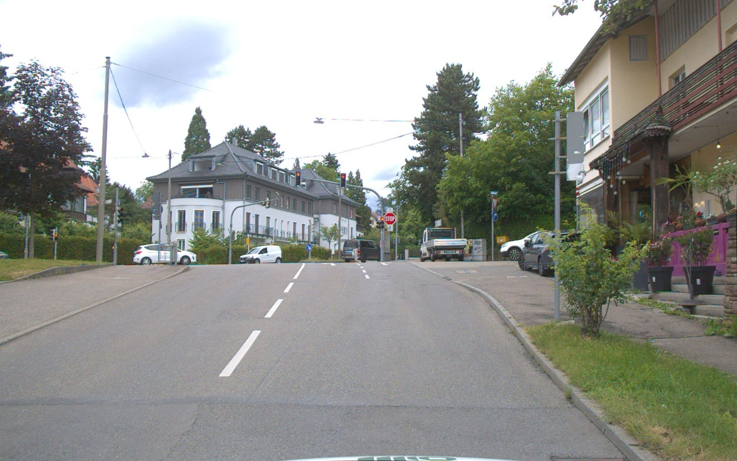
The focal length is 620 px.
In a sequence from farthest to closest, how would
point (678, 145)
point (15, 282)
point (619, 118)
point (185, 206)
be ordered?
point (185, 206) → point (619, 118) → point (15, 282) → point (678, 145)

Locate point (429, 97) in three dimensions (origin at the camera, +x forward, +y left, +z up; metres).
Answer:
(59.16, -5.23, 11.75)

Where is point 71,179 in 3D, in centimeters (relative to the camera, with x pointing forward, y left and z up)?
(2491, 1217, 179)

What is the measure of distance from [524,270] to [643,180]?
232 inches

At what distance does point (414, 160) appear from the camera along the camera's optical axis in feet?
181

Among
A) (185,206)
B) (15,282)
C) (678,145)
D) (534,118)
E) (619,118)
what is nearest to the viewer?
(678,145)

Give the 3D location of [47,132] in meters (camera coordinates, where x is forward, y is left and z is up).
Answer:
(24.87, 13.11, 3.60)

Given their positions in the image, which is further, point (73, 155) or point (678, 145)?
point (73, 155)

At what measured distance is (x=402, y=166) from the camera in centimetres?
5591

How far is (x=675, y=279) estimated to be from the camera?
1437cm

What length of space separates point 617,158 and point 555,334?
12.1 metres

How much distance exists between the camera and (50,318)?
37.7 feet

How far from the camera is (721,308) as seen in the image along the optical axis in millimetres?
10409

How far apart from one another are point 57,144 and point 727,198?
76.3 feet

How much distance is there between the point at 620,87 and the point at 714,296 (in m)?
10.4

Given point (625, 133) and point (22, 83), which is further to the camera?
point (22, 83)

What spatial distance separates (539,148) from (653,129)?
2287cm

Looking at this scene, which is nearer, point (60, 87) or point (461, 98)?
point (60, 87)

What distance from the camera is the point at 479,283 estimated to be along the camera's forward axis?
18.5m

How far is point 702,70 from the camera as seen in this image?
13785 mm

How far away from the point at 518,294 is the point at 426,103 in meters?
42.7

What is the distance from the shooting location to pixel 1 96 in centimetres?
5965

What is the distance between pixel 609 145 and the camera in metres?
20.6
